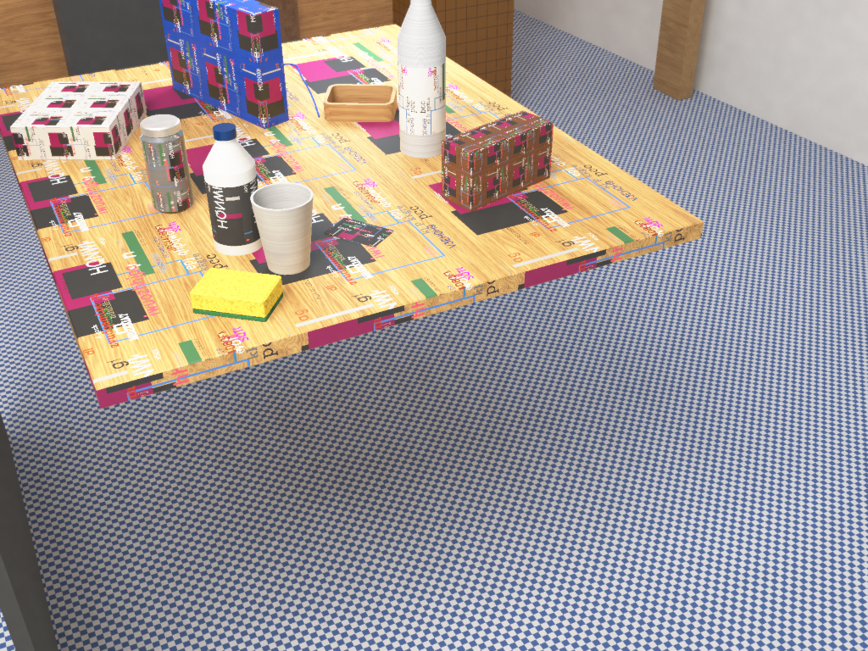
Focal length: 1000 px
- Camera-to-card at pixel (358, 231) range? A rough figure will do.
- 1.4 m
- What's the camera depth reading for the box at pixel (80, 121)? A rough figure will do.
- 1.6 m
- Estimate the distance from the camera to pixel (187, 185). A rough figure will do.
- 1.5 m
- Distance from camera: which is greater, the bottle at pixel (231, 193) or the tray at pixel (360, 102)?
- the tray
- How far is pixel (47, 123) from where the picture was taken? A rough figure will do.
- 1.6 m
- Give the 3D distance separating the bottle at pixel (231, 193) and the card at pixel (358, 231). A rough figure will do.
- 0.2 m
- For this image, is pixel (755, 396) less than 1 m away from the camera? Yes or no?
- no
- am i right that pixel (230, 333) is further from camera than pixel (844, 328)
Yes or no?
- no
